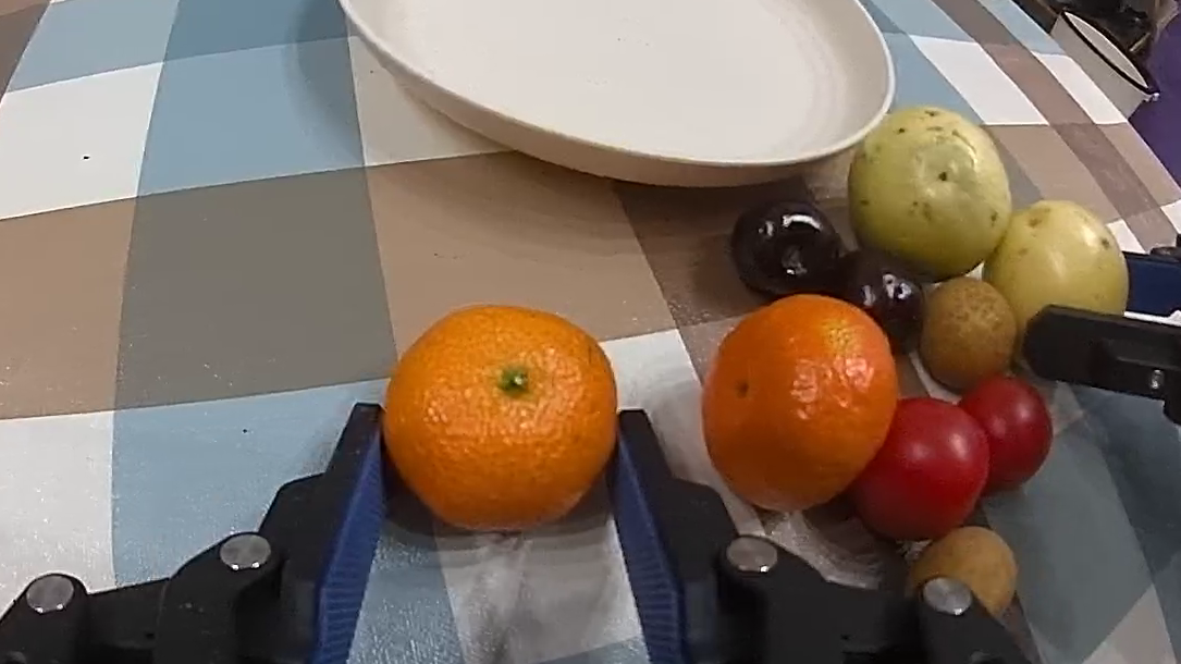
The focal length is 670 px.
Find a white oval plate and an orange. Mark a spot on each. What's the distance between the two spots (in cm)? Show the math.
White oval plate: pixel (626, 16), depth ~ 23.6 cm
Orange: pixel (504, 432), depth ~ 10.1 cm
Offset across the image ~ 12.5 cm
Depth offset = 23.6 - 10.1 = 13.5 cm
Distance = sqrt(offset across the image**2 + depth offset**2) = sqrt(12.5**2 + 13.5**2) = 18.4 cm
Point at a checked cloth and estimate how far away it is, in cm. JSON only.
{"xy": [83, 138], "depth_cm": 17.8}
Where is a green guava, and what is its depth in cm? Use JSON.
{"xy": [1057, 260], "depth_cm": 12.7}
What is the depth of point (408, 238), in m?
0.17
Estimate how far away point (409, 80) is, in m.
0.17
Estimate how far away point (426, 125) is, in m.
0.19
